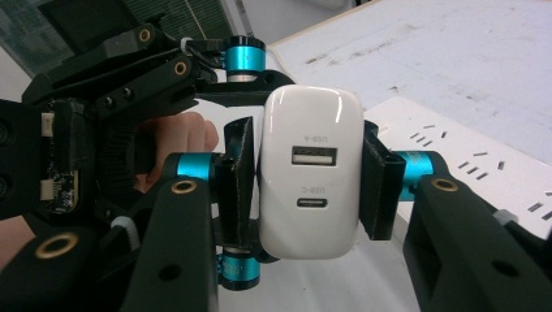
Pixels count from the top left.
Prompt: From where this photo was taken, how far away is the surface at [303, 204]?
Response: Approx. 9.6 cm

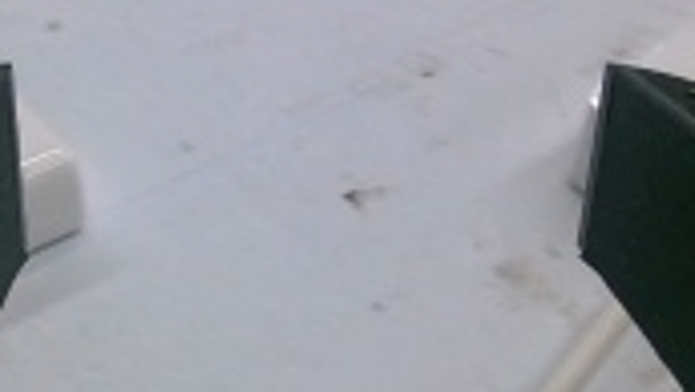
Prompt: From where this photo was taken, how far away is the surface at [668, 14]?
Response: Approx. 36.5 cm

